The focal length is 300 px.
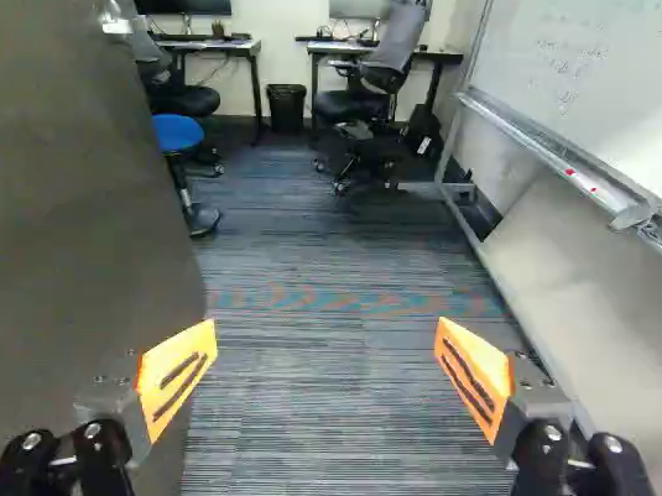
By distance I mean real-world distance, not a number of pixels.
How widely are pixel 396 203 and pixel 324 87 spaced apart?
5.433ft

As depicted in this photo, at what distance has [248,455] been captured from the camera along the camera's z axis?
85.4cm

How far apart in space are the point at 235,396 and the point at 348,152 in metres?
2.119

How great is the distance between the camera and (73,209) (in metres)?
0.428

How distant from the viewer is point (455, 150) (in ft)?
8.160

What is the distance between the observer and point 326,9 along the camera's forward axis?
8.497 ft

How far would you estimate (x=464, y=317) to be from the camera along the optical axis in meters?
1.312

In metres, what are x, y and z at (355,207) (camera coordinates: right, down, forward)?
(0.161, -0.269, 1.981)

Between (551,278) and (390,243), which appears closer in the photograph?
(551,278)

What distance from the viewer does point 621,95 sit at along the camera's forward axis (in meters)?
0.832

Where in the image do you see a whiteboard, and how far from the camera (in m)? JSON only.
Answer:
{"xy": [608, 73], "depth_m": 0.873}

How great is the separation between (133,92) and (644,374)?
61.40 inches

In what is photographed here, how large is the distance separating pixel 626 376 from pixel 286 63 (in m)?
3.193

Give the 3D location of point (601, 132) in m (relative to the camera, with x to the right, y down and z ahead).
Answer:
(0.802, -0.340, 0.895)

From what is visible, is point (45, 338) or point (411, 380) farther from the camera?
point (411, 380)

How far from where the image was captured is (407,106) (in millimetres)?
3060

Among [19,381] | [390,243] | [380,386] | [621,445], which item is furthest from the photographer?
[390,243]

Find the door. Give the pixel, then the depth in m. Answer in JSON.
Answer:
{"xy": [37, 198], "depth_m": 0.356}

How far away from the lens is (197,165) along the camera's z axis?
2.305m
